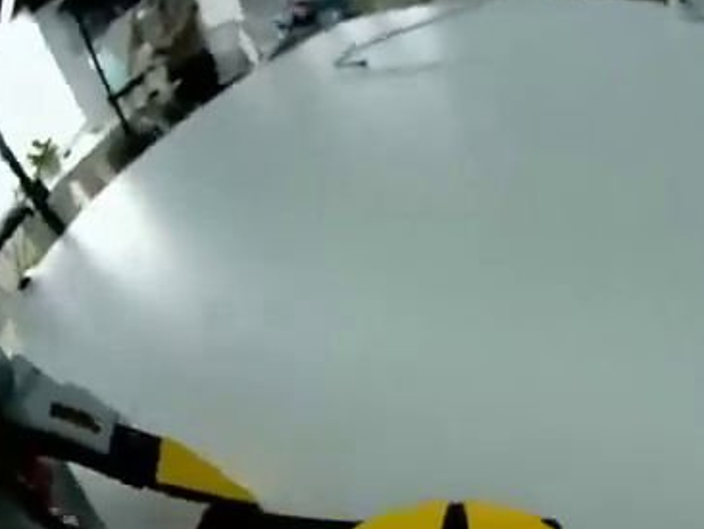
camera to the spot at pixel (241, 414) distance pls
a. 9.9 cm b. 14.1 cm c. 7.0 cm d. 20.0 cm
d.
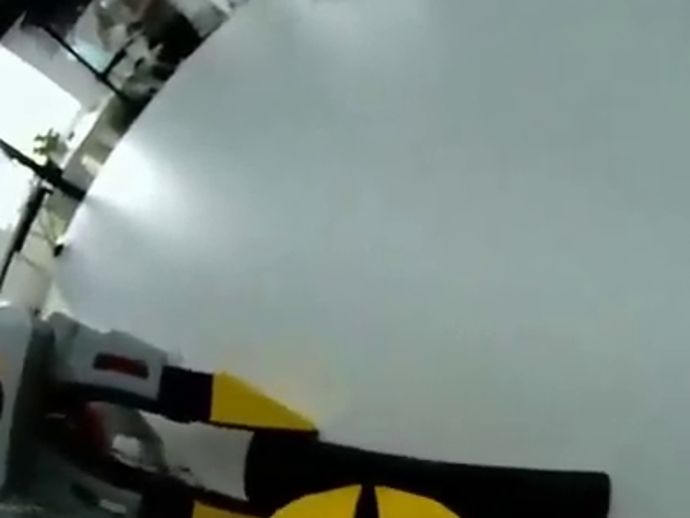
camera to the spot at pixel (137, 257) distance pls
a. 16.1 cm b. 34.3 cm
b.
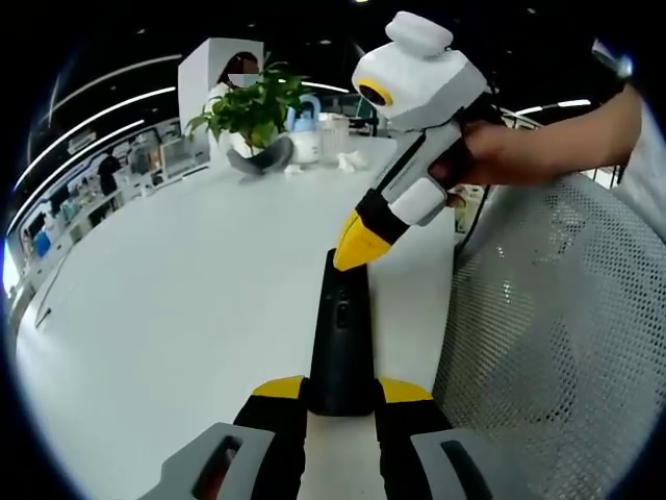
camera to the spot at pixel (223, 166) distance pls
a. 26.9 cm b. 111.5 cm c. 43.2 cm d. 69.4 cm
d.
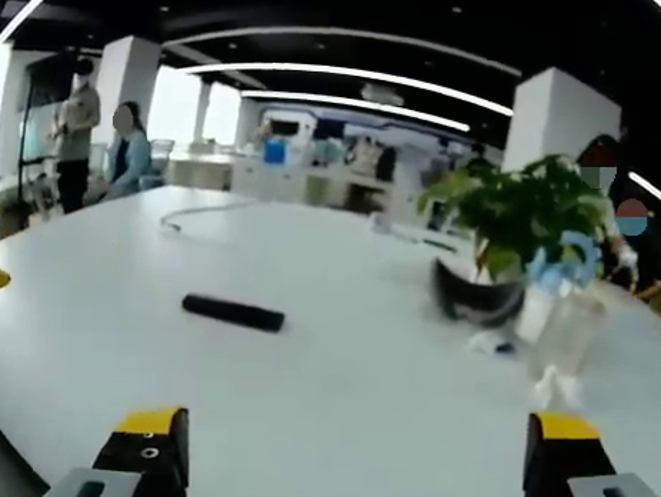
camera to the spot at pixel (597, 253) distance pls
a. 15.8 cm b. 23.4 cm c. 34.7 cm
c.
